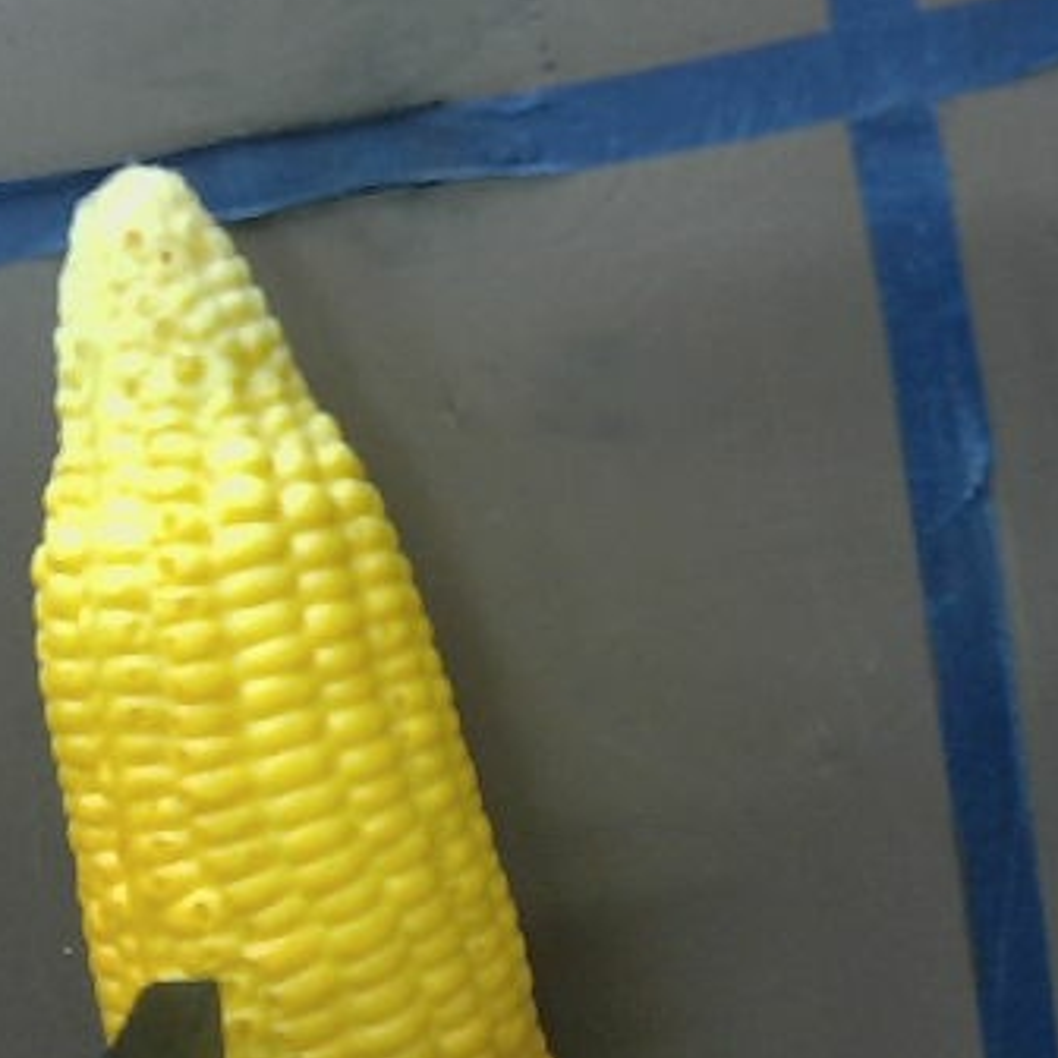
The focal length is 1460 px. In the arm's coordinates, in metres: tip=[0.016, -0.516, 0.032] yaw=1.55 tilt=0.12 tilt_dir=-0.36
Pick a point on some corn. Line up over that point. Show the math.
Corn: pixel (278, 832)
Going straight down, the gripper lands at: (648, 871)
Gap right in the image ≈ -0.040 m
Gap up in the image ≈ 0.024 m
Image right, in the arm's axes = (cos(yaw), sin(yaw)) = (cos(1.55), sin(1.55)) = (0.021, 1.000)
Image up, in the arm's axes = (-sin(yaw), cos(yaw)) = (-1.000, 0.021)
Move = gap right · image right + gap up · image up = -0.040 · (0.021, 1.000) + 0.024 · (-1.000, 0.021) = (-0.025, -0.039) m
New position = tip + move = (0.016, -0.516) + (-0.025, -0.039) = (-0.009, -0.555) m
Distance to move = √((-0.025)² + (-0.039)²) = 0.046 m
Lined up before moving (within 0.02 m)? 0.046 ≥ 0.02, so no
